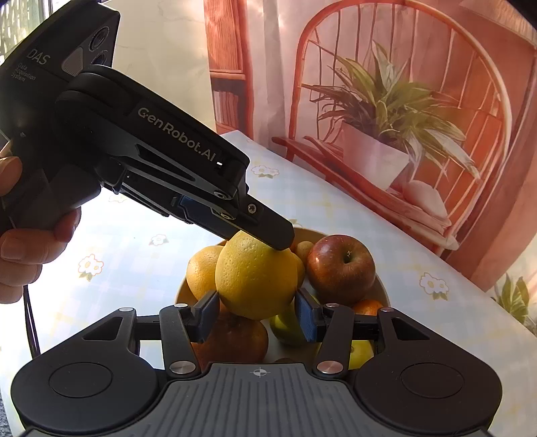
(1) If you trim the photo inward from its left edge, which gets cut off first, the potted plant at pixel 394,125 or the large yellow citrus fruit at pixel 256,276?
Solution: the large yellow citrus fruit
(2) For someone standing behind the camera and facing the same way, is the large yellow citrus fruit at pixel 256,276 to their left or right of the potted plant?
Solution: left
(3) Trimming the picture strip by strip from its top, does the large yellow citrus fruit at pixel 256,276 survive longer than the potted plant?
Solution: yes
(4) Ranking the objects by how close they appear to the image's bottom edge, closest first, does the large yellow citrus fruit at pixel 256,276 rank above the potted plant?
Solution: yes
